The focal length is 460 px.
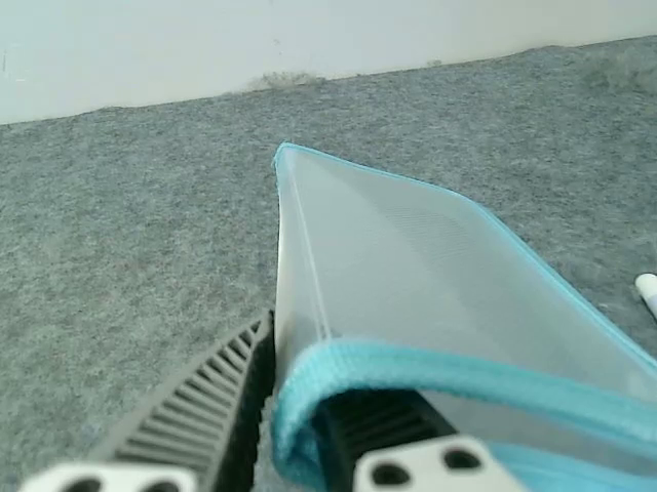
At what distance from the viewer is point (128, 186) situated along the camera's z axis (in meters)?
0.304

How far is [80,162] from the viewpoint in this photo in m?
0.324

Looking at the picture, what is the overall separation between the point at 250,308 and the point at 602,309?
0.169 meters

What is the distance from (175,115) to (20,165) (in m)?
0.113

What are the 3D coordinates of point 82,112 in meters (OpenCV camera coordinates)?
(-0.197, -0.108, 0.376)

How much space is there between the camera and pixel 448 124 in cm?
34.0

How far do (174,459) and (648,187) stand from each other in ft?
1.004

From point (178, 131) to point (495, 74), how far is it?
0.859ft

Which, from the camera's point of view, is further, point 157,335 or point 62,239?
point 62,239

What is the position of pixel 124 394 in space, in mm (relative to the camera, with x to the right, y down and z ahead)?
(-89, 65, 205)

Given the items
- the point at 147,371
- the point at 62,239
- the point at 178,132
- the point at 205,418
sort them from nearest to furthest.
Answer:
the point at 205,418, the point at 147,371, the point at 62,239, the point at 178,132

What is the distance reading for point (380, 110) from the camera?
36.0cm

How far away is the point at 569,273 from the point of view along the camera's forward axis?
0.235 meters

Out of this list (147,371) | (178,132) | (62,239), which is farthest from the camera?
(178,132)

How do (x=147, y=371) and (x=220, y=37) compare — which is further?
(x=220, y=37)

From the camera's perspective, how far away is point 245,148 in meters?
0.329

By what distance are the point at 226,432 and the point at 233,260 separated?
17.6cm

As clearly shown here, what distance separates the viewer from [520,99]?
358mm

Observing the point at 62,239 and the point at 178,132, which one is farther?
the point at 178,132

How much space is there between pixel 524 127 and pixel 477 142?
3.9 centimetres

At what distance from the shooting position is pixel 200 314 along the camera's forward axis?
0.761ft

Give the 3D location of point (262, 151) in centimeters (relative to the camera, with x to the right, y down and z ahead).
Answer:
(-4.5, -6.7, 32.7)

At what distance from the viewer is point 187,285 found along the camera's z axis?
245mm
